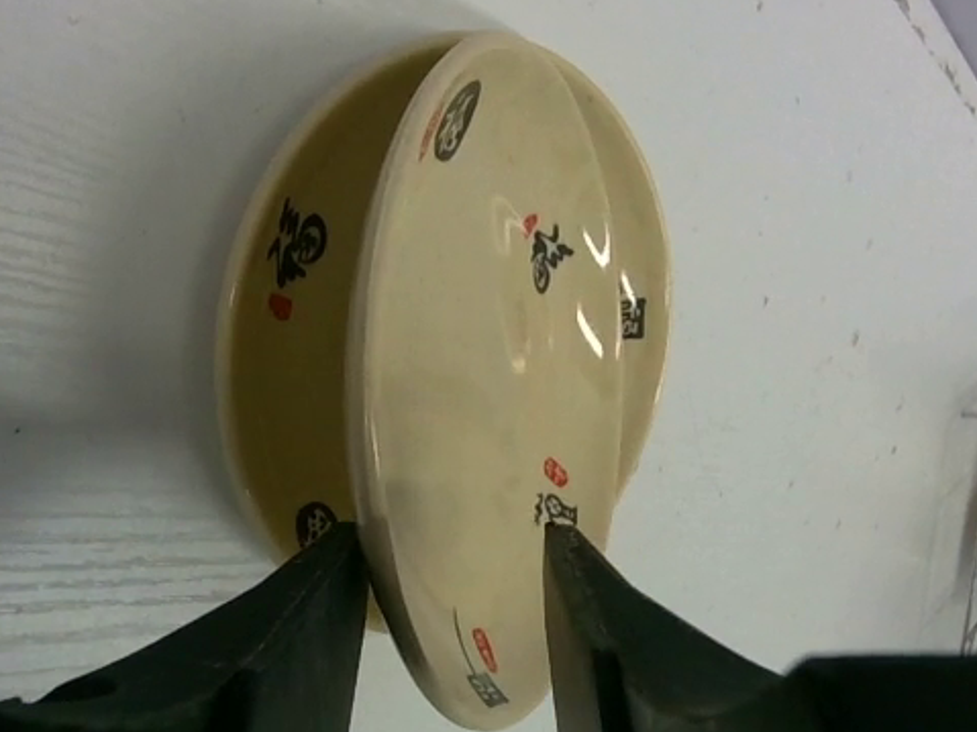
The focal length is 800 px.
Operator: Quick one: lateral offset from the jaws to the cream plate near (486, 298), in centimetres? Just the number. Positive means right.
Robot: +0.6
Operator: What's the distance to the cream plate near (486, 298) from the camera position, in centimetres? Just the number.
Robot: 19.0
